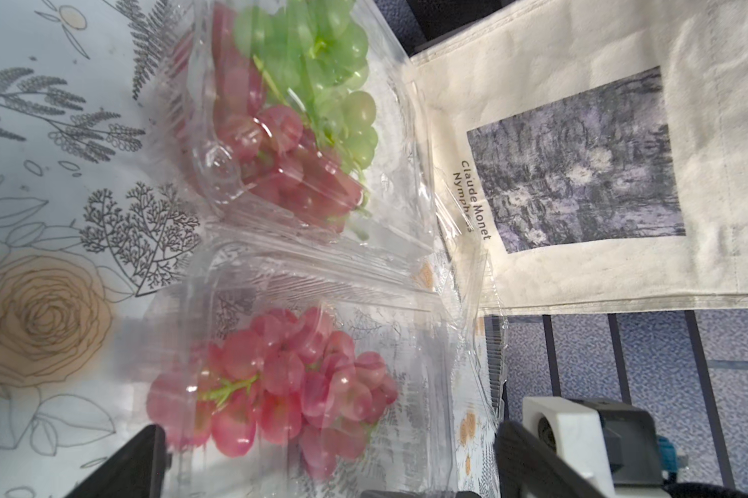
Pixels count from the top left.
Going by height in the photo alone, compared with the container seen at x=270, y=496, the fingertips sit higher.
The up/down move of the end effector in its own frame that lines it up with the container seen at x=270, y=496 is 98 millimeters down.
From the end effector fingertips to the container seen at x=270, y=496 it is 109 millimeters.
